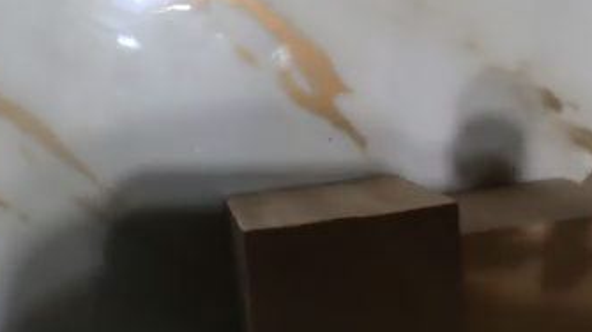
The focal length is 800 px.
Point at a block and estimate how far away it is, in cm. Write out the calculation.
Location: (349, 246)
Edges: (244, 312), (457, 284)
Apparent size = √((457 − 244)² + (312 − 284)²) = 215 px
True size ≈ 5.9 cm
Depth = focal length × true size / apparent size = 800 × 5.9 / 215 = 22.0 cm
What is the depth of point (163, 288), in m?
0.27
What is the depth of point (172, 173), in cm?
26.6
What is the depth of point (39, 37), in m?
0.25
